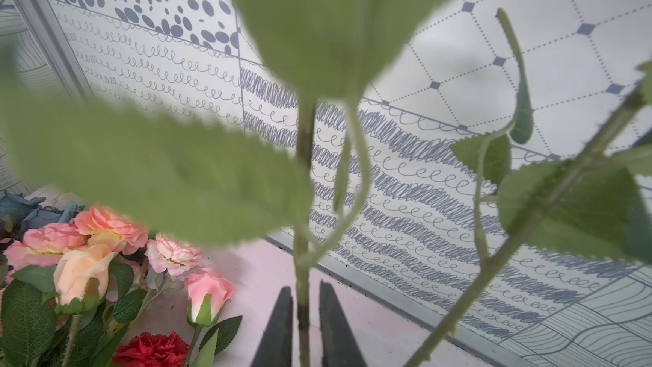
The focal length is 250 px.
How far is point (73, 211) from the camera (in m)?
0.37
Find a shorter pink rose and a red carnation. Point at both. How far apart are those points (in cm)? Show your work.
Shorter pink rose: pixel (41, 248), depth ~ 25.5 cm
Red carnation: pixel (156, 353), depth ~ 25.2 cm
Gap across the image ~ 15.3 cm
Depth gap = 25.5 - 25.2 = 0.3 cm
Distance = sqrt(gap across the image**2 + depth gap**2) = sqrt(15.3**2 + 0.3**2) = 15.3 cm
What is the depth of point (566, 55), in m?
0.17
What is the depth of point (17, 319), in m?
0.22
